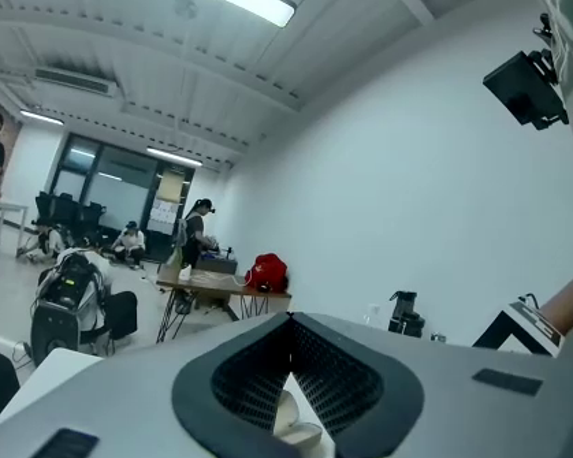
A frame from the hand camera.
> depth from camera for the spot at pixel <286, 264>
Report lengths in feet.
5.9 feet
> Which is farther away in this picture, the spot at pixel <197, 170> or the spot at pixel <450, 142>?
the spot at pixel <197, 170>
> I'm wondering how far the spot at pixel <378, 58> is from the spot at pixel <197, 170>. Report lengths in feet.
13.1 feet
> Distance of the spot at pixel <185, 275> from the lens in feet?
4.4 feet
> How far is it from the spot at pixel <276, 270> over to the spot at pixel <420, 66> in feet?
6.0 feet
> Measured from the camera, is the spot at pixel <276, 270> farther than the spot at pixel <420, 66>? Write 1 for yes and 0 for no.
1
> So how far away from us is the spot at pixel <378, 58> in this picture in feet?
4.3 feet
